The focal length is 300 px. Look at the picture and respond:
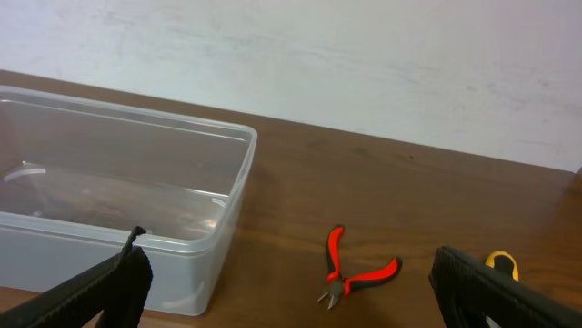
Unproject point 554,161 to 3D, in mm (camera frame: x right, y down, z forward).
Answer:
(535, -2, 588)

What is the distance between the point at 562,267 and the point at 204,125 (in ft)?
1.538

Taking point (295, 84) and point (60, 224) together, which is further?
point (295, 84)

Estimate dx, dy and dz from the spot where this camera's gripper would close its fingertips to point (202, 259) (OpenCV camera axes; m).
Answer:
(-0.058, 0.031, 0.106)

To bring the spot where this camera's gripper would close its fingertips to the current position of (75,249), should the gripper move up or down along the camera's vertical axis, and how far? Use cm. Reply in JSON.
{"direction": "down", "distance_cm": 2.2}

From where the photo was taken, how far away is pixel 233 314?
0.832 feet

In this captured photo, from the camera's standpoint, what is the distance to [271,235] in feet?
1.116

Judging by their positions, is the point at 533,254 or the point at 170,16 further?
the point at 170,16

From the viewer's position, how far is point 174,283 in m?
0.213

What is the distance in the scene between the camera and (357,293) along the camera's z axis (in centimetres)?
28.9

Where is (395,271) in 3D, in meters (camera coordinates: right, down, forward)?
(0.115, 0.118, 0.317)

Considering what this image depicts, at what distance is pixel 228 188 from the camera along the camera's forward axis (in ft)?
1.233

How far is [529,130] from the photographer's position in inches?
21.99

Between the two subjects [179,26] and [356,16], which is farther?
[179,26]

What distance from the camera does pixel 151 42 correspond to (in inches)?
21.71

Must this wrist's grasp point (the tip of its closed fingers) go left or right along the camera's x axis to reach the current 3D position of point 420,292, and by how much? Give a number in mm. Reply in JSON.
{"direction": "right", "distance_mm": 136}

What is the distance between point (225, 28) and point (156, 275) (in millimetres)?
447

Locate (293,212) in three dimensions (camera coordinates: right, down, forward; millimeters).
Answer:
(6, 64, 378)

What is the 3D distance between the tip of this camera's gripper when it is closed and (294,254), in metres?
0.234

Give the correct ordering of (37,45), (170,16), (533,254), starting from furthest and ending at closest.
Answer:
1. (37,45)
2. (170,16)
3. (533,254)

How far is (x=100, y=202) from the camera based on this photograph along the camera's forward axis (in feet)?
1.122

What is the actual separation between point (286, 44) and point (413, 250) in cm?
38.8

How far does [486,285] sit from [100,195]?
393mm

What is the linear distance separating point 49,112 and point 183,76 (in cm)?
27.7

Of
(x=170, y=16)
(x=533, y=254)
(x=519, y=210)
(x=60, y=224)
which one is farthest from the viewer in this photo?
(x=170, y=16)

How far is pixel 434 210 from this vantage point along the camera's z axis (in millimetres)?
426

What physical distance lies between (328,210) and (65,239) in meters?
0.286
